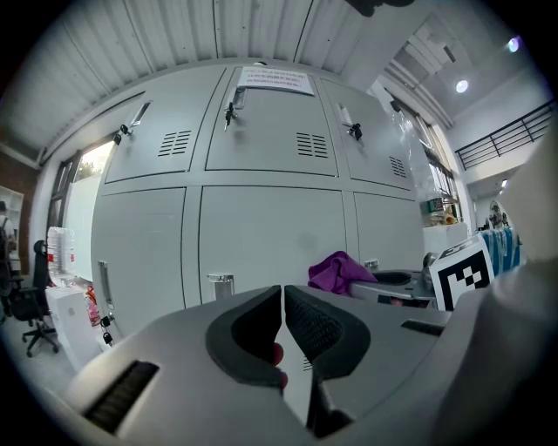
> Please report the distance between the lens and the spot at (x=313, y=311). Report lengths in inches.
2.8 inches from the camera.
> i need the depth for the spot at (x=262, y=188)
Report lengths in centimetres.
Estimated at 21.9 centimetres.
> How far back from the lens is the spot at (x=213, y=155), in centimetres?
Maybe 21.2 centimetres.
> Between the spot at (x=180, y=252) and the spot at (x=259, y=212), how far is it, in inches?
~5.8 inches
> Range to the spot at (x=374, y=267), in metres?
0.236 metres from the camera.
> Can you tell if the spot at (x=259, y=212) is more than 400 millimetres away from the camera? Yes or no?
No
